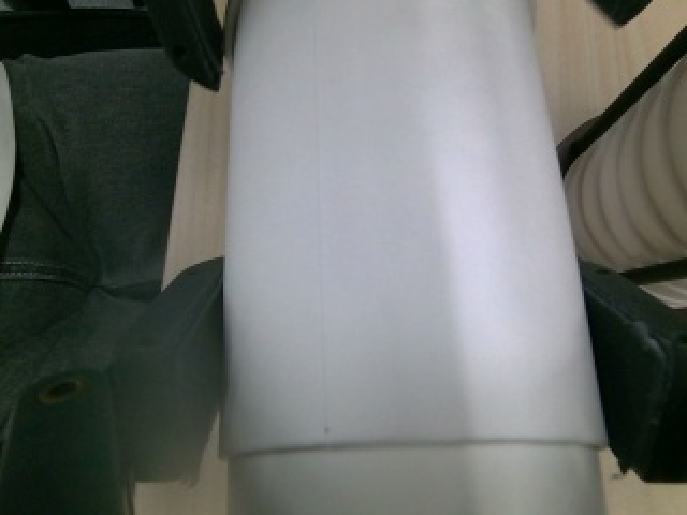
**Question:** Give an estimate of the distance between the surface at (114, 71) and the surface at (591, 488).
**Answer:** 361mm

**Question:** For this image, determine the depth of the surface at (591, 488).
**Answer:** 65mm

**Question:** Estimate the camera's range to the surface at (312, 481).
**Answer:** 61mm

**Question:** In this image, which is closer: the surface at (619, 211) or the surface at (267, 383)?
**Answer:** the surface at (267, 383)

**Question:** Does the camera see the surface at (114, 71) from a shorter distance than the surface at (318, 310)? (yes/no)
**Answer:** no

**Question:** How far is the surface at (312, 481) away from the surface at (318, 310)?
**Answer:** 23mm

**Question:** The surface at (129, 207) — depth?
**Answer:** 318mm

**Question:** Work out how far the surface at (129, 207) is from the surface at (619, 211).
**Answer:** 288mm

